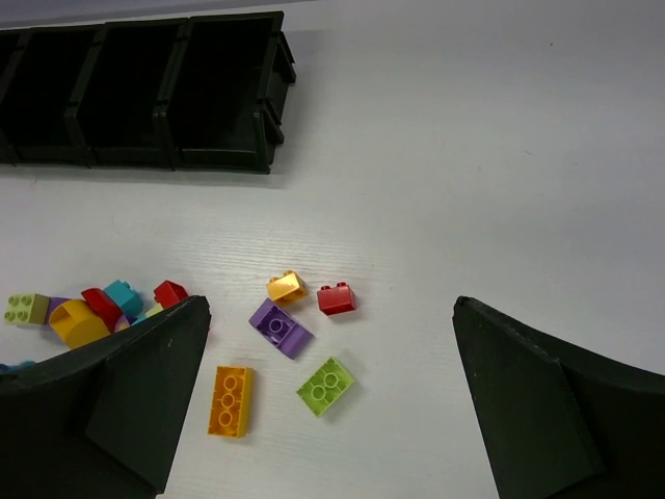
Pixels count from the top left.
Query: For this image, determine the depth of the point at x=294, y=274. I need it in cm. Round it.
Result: 40
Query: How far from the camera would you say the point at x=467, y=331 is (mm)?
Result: 133
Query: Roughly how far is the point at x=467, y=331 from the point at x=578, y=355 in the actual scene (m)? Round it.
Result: 0.05
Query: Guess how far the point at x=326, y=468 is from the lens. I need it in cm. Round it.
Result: 37
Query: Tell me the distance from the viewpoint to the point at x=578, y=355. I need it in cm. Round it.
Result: 9
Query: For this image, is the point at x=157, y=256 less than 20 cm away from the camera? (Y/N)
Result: N
